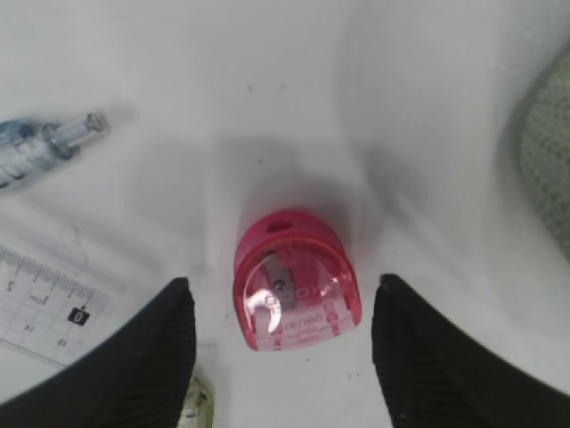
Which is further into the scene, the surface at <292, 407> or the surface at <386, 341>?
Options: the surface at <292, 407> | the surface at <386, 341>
the surface at <292, 407>
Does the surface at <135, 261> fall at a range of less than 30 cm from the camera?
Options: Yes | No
Yes
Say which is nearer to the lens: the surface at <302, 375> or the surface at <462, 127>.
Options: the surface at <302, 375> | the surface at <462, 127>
the surface at <462, 127>
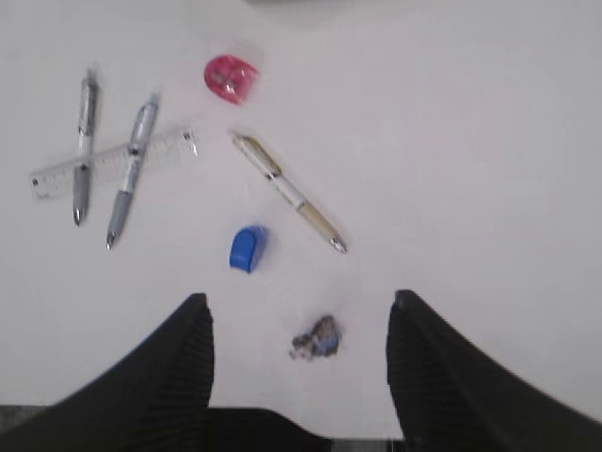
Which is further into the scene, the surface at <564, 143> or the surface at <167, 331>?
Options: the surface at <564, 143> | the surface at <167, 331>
the surface at <564, 143>
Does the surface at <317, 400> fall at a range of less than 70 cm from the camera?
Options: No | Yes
Yes
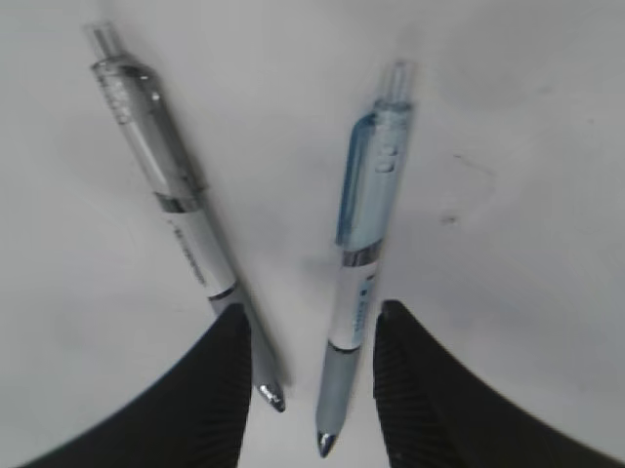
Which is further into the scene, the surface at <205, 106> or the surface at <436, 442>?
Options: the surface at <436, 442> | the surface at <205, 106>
the surface at <205, 106>
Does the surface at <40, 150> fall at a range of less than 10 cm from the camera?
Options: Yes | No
No
